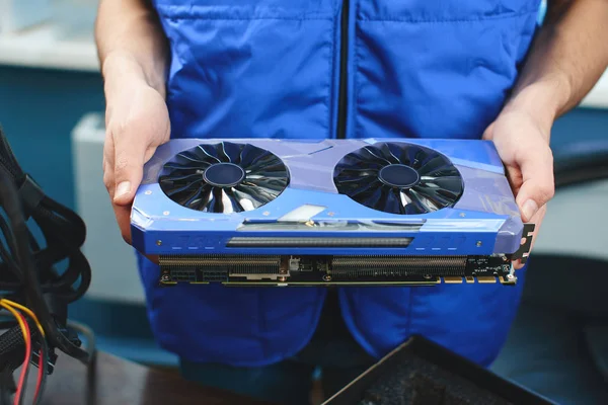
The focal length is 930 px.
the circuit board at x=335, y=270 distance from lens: 0.664 m
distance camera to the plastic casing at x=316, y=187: 0.685 m
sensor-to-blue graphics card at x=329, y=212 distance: 0.655 m
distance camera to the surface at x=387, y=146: 0.738 m
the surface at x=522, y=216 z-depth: 0.674 m
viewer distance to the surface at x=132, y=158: 0.690 m
